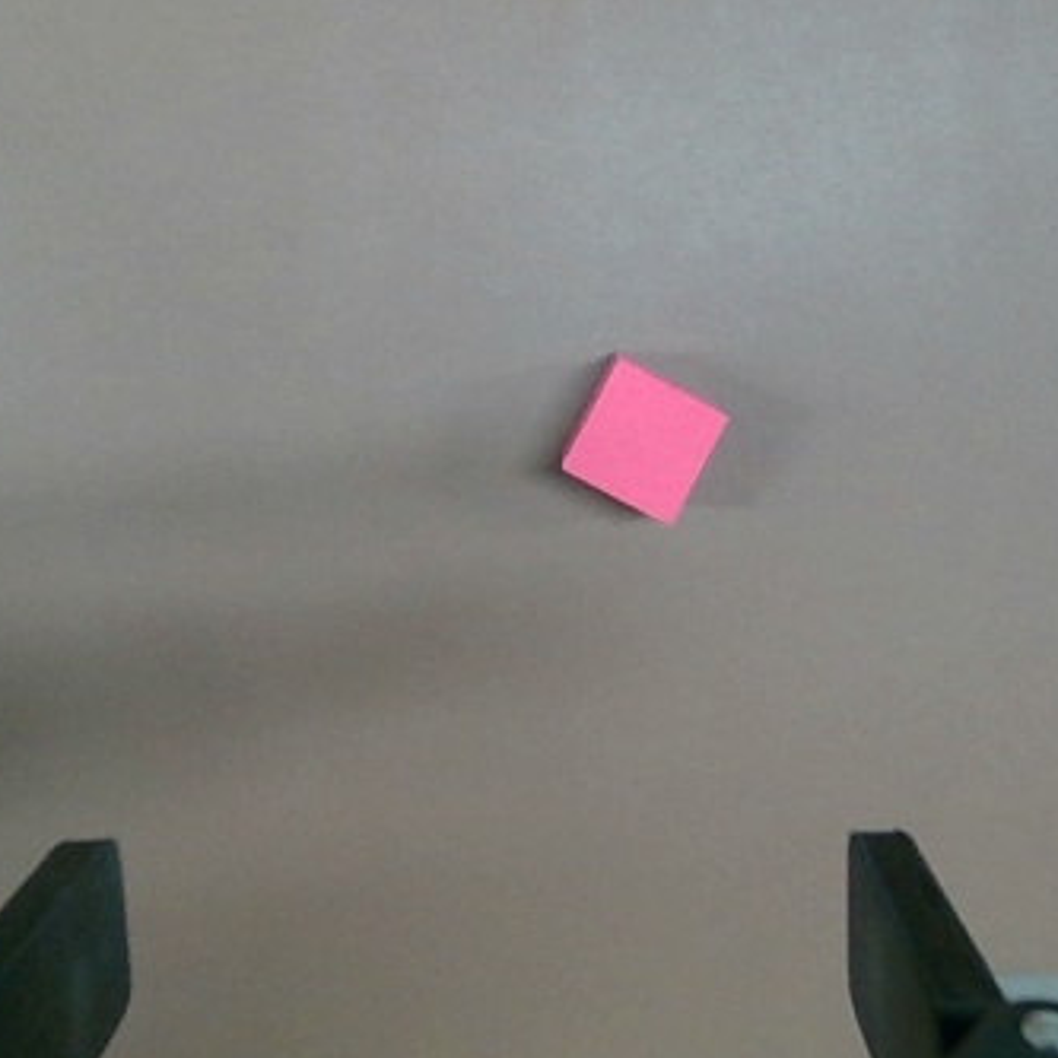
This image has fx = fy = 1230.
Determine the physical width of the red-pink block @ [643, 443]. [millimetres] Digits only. 59
